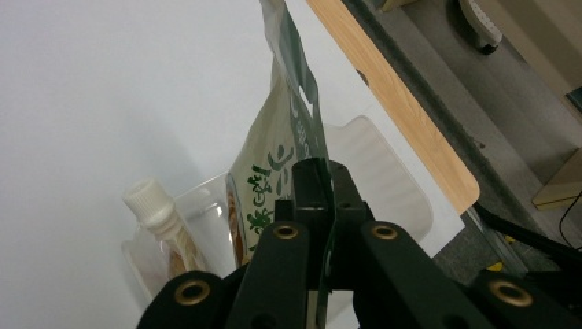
Which lies at the greater depth: the white cap @ (146, 199) or the surface at (468, 96)? Answer in a sentence. Given the white cap @ (146, 199) and the surface at (468, 96), the farther one from the lens is the surface at (468, 96).
whats closer to the camera the surface at (347, 59) or the surface at (568, 91)
Answer in a sentence. Comparing how far the surface at (347, 59) and the surface at (568, 91) are from the camera, the nearer is the surface at (347, 59).
From the camera, how far is the surface at (579, 225)? Use a full sentence. The camera's distance to the surface at (579, 225) comes out to 123.9 cm.
I'd like the distance from the camera to the surface at (562, 144). Answer in a sentence. The photo places the surface at (562, 144) at a depth of 150.5 cm.
distance camera the surface at (187, 33)
Answer in a sentence. The surface at (187, 33) lies at roughly 37.1 cm from the camera.
